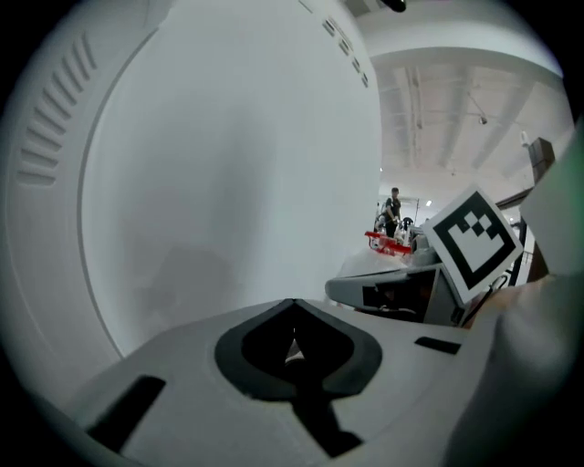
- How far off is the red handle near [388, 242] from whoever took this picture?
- The red handle near [388, 242] sits about 38.7 cm away.
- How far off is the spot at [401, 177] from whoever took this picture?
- The spot at [401, 177] sits about 412.1 cm away.
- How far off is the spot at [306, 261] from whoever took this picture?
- The spot at [306, 261] sits about 37.2 cm away.
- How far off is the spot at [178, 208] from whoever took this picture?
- The spot at [178, 208] sits about 14.9 cm away.
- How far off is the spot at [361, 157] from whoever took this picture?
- The spot at [361, 157] sits about 56.0 cm away.
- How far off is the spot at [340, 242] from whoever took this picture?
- The spot at [340, 242] sits about 51.5 cm away.
